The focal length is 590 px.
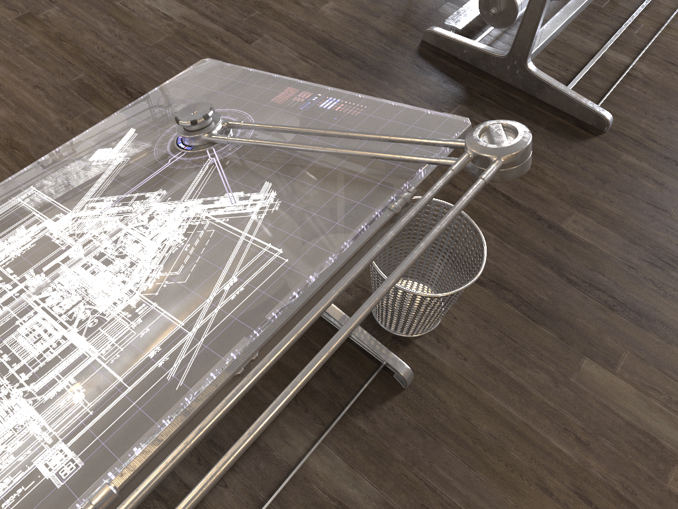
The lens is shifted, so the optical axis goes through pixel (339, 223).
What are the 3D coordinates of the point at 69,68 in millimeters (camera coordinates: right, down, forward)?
(-1216, -699, 2643)

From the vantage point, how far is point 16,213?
1.31 m

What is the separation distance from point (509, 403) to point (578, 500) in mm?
311

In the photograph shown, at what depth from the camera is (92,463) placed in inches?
31.1

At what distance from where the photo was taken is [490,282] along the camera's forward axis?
81.6 inches

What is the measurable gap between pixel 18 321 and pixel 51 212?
0.32 metres

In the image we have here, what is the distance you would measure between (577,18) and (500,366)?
210 centimetres

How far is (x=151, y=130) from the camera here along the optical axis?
1.48 m

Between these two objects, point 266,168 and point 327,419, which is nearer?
point 266,168

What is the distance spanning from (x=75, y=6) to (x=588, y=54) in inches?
101

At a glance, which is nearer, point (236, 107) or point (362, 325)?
point (236, 107)

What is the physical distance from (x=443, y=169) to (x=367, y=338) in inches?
34.7

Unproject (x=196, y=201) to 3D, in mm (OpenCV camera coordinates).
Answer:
(-291, -45, 1202)

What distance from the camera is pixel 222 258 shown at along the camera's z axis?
1.05 metres

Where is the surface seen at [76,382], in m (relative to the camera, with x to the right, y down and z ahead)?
(-0.40, 0.24, 0.90)

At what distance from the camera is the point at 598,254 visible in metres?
2.17

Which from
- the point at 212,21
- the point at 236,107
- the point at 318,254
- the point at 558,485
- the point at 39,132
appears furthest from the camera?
the point at 212,21

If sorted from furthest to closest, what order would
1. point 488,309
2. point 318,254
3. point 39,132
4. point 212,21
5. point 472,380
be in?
1. point 212,21
2. point 39,132
3. point 488,309
4. point 472,380
5. point 318,254

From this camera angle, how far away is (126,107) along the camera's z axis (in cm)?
161

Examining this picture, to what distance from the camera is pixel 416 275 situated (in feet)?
6.80

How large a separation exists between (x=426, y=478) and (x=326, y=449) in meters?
0.29

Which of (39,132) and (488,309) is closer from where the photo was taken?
(488,309)

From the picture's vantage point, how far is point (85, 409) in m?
0.86
